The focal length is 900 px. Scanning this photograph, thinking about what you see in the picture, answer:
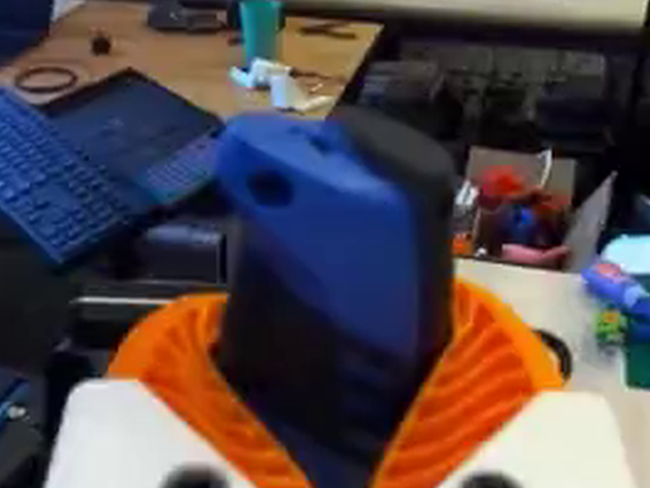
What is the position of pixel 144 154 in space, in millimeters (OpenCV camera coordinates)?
(-217, -108, 1075)

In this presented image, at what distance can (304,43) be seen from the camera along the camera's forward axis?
1849 millimetres

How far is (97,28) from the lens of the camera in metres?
1.90

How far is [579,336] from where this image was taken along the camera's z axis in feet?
2.61

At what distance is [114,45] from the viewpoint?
5.926 feet

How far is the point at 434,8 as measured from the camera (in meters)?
2.12

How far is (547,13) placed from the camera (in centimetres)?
210.5

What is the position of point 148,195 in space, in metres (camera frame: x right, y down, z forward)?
(-0.193, -0.053, 0.985)

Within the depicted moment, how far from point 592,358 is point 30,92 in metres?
1.17

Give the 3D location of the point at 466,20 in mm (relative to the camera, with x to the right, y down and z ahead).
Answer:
(333, -526, 2123)

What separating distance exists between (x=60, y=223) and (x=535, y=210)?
22.53 inches

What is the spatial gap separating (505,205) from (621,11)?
1.21 m

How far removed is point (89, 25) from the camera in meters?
1.92

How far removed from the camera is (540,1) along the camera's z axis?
7.223 ft

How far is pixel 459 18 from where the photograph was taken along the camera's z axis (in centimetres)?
212.3
